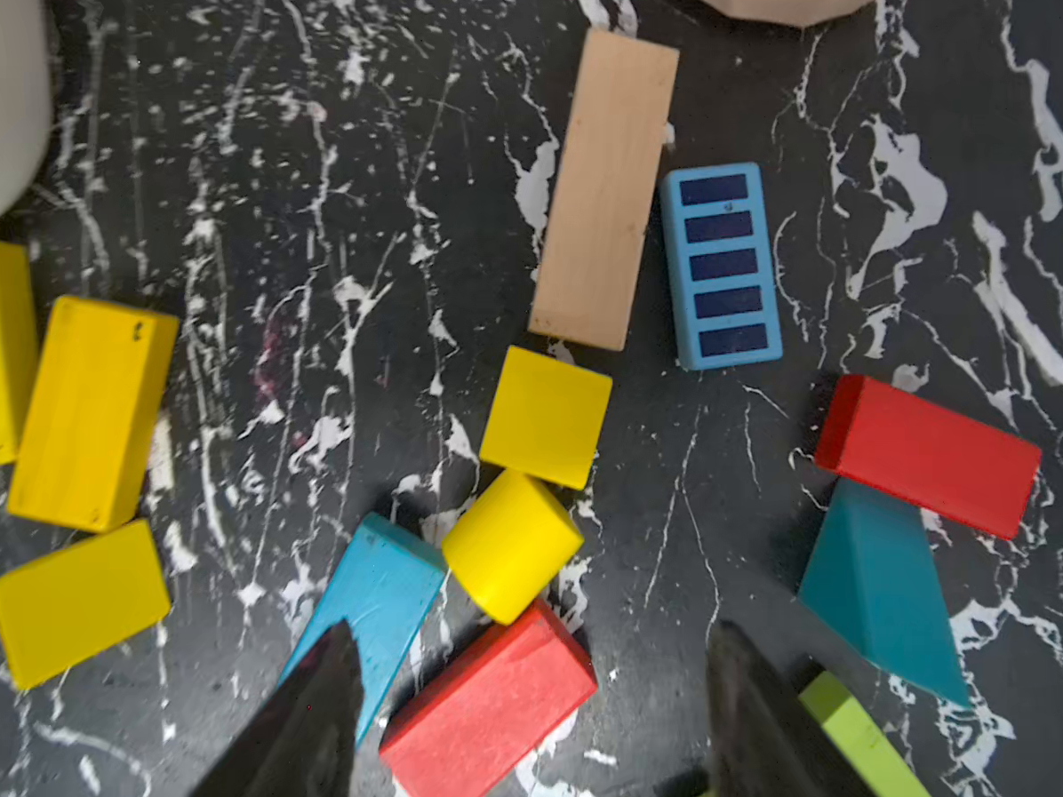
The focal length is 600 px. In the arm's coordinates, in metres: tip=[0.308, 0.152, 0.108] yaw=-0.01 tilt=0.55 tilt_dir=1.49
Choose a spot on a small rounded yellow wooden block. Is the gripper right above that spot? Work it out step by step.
Small rounded yellow wooden block: pixel (512, 541)
Spot straight below the gripper: (529, 535)
Error right in the picture ≈ -0.004 m
Error up in the picture ≈ -0.002 m
Picture right, in the arm's axes = (cos(yaw), sin(yaw)) = (cos(-0.01), sin(-0.01)) = (1.000, -0.010)
Picture up, in the arm's axes = (-sin(yaw), cos(yaw)) = (0.010, 1.000)
Move = error right * picture right + error up * picture up = -0.004 * (1.000, -0.010) + (-0.002) * (0.010, 1.000) = (-0.004, -0.002) m
Target = tip + move = (0.308, 0.152) + (-0.004, -0.002) = (0.304, 0.150) m
Distance to move = sqrt((-0.004)^2 + (-0.002)^2) = 0.004 m
Lined up (within 0.02 m)? 0.004 < 0.02, so yes
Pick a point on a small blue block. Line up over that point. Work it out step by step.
Small blue block: pixel (874, 589)
Spot straight below the gripper: (529, 535)
Error right in the picture ≈ 0.099 m
Error up in the picture ≈ -0.015 m
Picture right, in the arm's axes = (cos(yaw), sin(yaw)) = (cos(-0.01), sin(-0.01)) = (1.000, -0.010)
Picture up, in the arm's axes = (-sin(yaw), cos(yaw)) = (0.010, 1.000)
Move = error right * picture right + error up * picture up = 0.099 * (1.000, -0.010) + (-0.015) * (0.010, 1.000) = (0.099, -0.016) m
Target = tip + move = (0.308, 0.152) + (0.099, -0.016) = (0.407, 0.136) m
Distance to move = sqrt(0.099^2 + (-0.016)^2) = 0.100 m
Lined up before moving (within 0.02 m)? 0.100 >= 0.02, so no
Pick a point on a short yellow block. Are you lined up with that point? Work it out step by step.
Short yellow block: pixel (109, 345)
Spot straight below the gripper: (529, 535)
Error right in the picture ≈ -0.121 m
Error up in the picture ≈ 0.047 m
Picture right, in the arm's axes = (cos(yaw), sin(yaw)) = (cos(-0.01), sin(-0.01)) = (1.000, -0.010)
Picture up, in the arm's axes = (-sin(yaw), cos(yaw)) = (0.010, 1.000)
Move = error right * picture right + error up * picture up = -0.121 * (1.000, -0.010) + 0.047 * (0.010, 1.000) = (-0.121, 0.048) m
Target = tip + move = (0.308, 0.152) + (-0.121, 0.048) = (0.187, 0.200) m
Distance to move = sqrt((-0.121)^2 + 0.048^2) = 0.130 m
Lined up (within 0.02 m)? 0.130 >= 0.02, so no
